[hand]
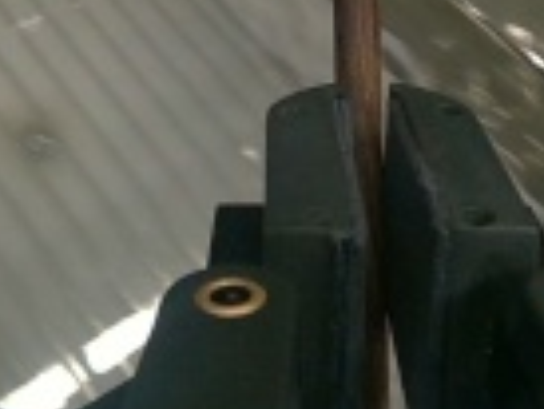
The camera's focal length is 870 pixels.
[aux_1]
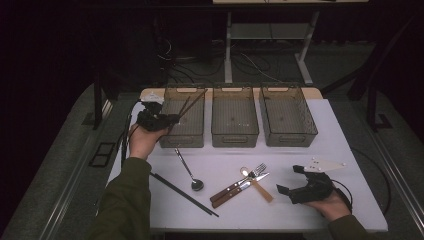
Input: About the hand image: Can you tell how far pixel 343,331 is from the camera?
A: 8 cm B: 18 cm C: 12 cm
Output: A
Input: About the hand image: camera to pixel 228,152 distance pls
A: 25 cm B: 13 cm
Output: A
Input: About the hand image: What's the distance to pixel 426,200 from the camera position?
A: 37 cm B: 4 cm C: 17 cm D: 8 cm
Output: D
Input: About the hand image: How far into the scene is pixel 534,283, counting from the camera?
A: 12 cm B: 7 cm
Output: B
